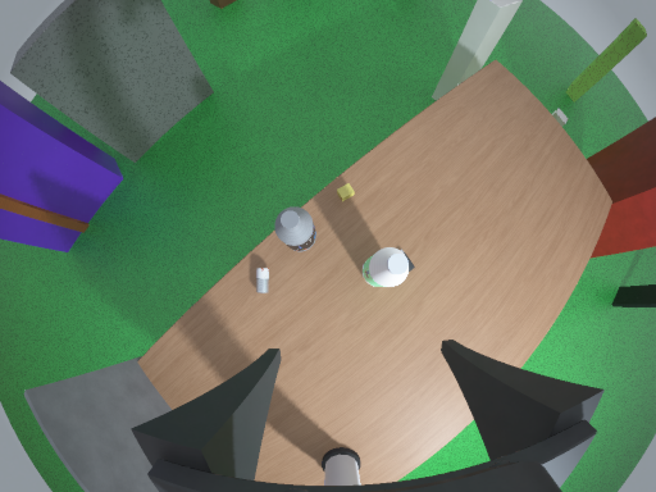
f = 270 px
Give the depth of the block located at (345, 192) relative to the camera. [meters] Number only. Answer: 0.560
Distance of the battery located at (262, 279) relative to the block located at (345, 192) in meters? Number only. Answer: 0.249
how far is the bottle located at (381, 268) from the spot at pixel (372, 115) in real life
[meters] Number only. Answer: 1.279
The bottle located at (381, 268) further away than the spot at pixel (474, 127)? Answer: no
The battery located at (262, 279) and the spot at pixel (392, 85): which of them is farther from the lens? Answer: spot at pixel (392, 85)
In this picture, how far from the camera is the spot at pixel (469, 432) in meters? Number only. Answer: 1.131
